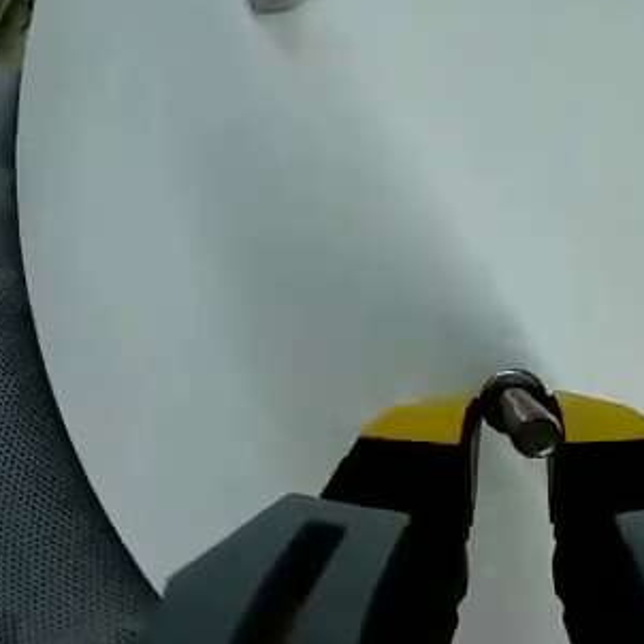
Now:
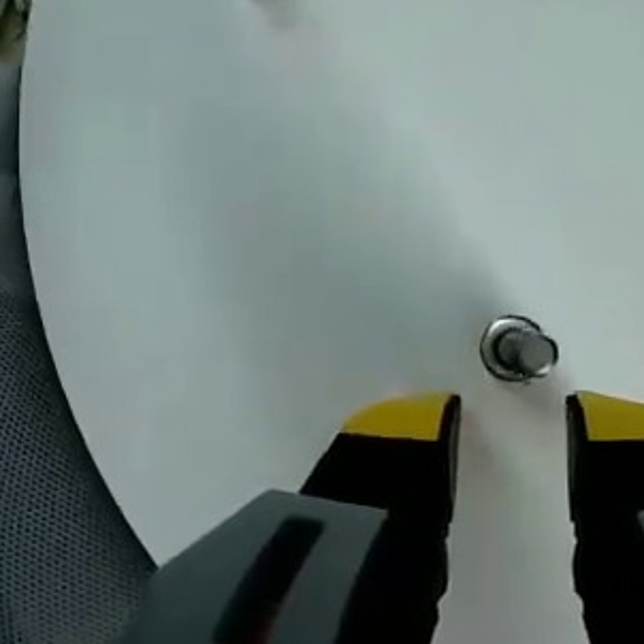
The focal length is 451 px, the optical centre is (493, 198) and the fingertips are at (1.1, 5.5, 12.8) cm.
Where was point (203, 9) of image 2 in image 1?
[206, 19]
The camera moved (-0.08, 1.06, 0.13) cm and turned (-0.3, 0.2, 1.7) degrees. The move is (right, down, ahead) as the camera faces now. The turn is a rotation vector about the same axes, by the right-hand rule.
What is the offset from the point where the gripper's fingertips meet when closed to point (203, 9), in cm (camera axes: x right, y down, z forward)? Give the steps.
Same point in image 1: (206, 19)
Lens distortion: too large to triangulate
Estimated depth ≈ 17.8 cm
Right of the camera ≈ -14.6 cm
Down from the camera ≈ -9.5 cm
Offset = (right, down, depth) - fingertips = (-14.6, -9.5, 17.8) - (1.1, 5.5, 12.8) = (-15.7, -15.0, 5.0) cm
Is that point where the fingertips would close? no
